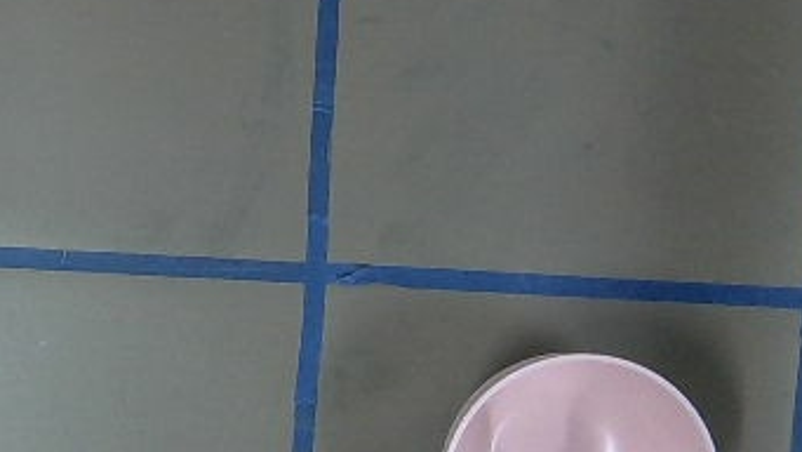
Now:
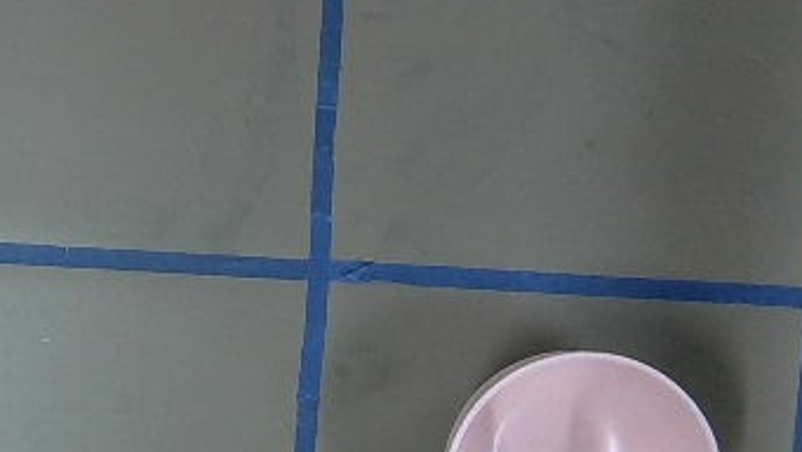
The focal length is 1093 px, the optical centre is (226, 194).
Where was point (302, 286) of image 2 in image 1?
[299, 288]
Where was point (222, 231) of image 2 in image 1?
[219, 234]
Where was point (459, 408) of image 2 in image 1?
[457, 410]
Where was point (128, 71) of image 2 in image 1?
[124, 75]
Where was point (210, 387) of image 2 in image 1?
[208, 390]
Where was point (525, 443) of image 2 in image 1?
[523, 445]
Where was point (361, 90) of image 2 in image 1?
[357, 93]
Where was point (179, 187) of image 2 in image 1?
[176, 190]
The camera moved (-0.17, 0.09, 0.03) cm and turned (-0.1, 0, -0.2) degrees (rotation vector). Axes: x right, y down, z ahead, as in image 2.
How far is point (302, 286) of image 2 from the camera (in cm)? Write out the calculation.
In image 1: (299, 288)
Lens distortion: small
Corrected for the turn = (299, 288) rotated by (0.1, 0, 0.2) degrees = (299, 286)
Disparity in x = 299 − 302 = -3 px, too small to triangulate
Depth by eye ≈ 51.3 cm
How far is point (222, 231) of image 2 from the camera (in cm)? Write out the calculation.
In image 1: (219, 234)
Lens distortion: small
Corrected for the turn = (219, 234) rotated by (0.1, 0, 0.2) degrees = (219, 232)
Disparity in x = 219 − 222 = -3 px, too small to triangulate
Depth by eye ≈ 51.2 cm
